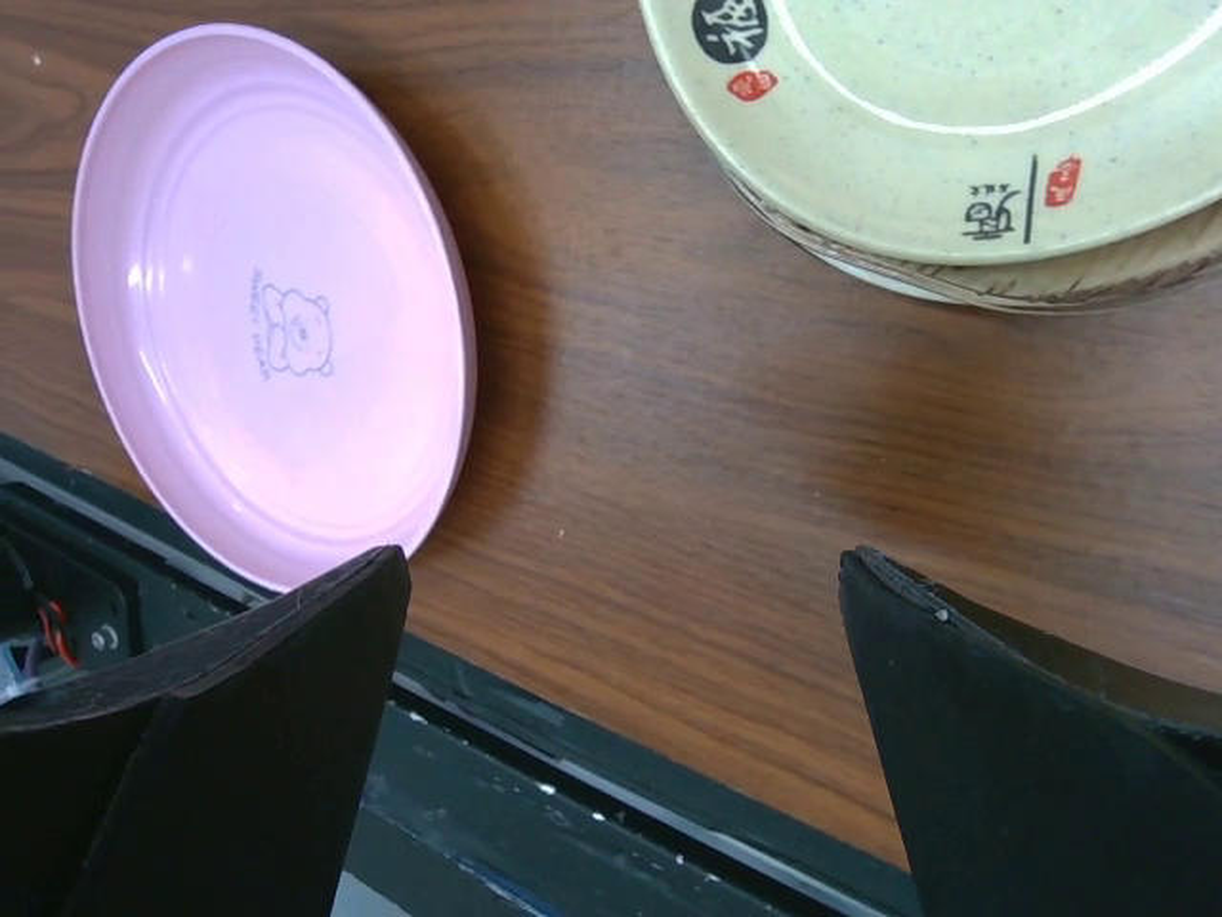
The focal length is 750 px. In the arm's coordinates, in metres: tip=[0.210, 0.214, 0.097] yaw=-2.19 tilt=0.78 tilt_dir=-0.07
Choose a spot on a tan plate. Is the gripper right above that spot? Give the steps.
Tan plate: at (1114, 276)
Spot straight below the gripper: (755, 469)
Gap right in the picture: about 0.082 m
Gap up in the picture: about 0.055 m
Picture right, in the arm's axes = (cos(yaw), sin(yaw)) = (cos(-2.19), sin(-2.19)) = (-0.580, -0.814)
Picture up, in the arm's axes = (-sin(yaw), cos(yaw)) = (0.814, -0.580)
Move = gap right * picture right + gap up * picture up = 0.082 * (-0.580, -0.814) + 0.055 * (0.814, -0.580) = (-0.003, -0.099) m
Target = tip + move = (0.210, 0.214) + (-0.003, -0.099) = (0.207, 0.115) m
Distance to move = sqrt((-0.003)^2 + (-0.099)^2) = 0.099 m
Lined up (within 0.02 m)? 0.099 >= 0.02, so no
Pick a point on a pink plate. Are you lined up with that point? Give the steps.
Pink plate: at (273, 304)
Spot straight below the gripper: (755, 469)
Gap right in the picture: about -0.192 m
Gap up in the picture: about 0.047 m
Picture right, in the arm's axes = (cos(yaw), sin(yaw)) = (cos(-2.19), sin(-2.19)) = (-0.580, -0.814)
Picture up, in the arm's axes = (-sin(yaw), cos(yaw)) = (0.814, -0.580)
Move = gap right * picture right + gap up * picture up = -0.192 * (-0.580, -0.814) + 0.047 * (0.814, -0.580) = (0.150, 0.129) m
Target = tip + move = (0.210, 0.214) + (0.150, 0.129) = (0.360, 0.343) m
Distance to move = sqrt(0.150^2 + 0.129^2) = 0.198 m
Lined up (within 0.02 m)? 0.198 >= 0.02, so no
